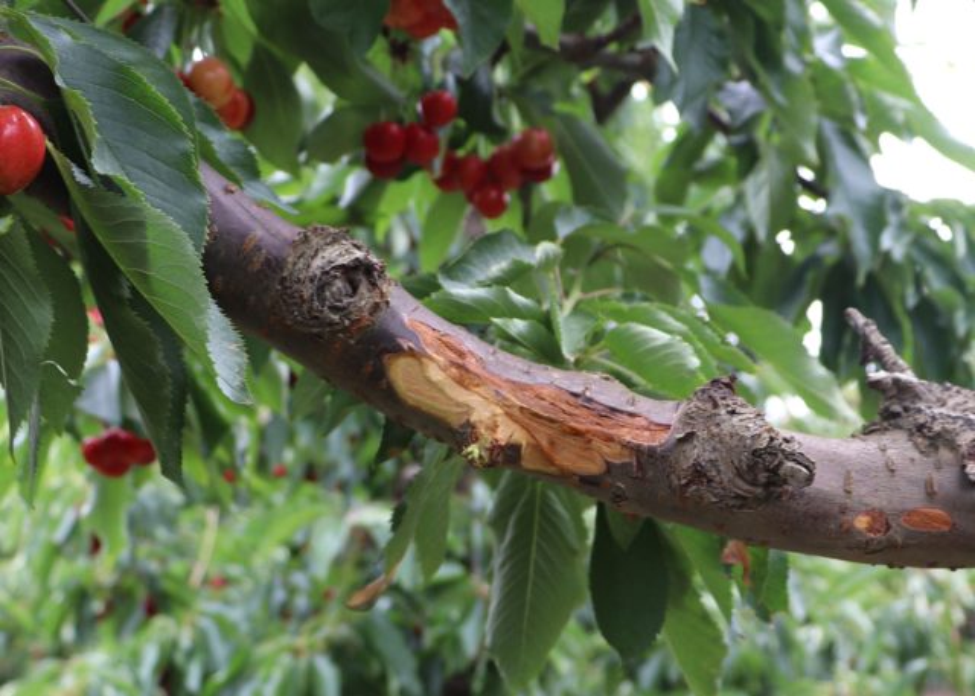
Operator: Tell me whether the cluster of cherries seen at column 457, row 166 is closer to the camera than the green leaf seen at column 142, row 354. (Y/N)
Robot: N
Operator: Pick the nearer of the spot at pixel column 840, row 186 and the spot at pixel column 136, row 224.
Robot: The spot at pixel column 136, row 224
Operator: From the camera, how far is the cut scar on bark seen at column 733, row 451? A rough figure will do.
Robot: Approximately 54 centimetres
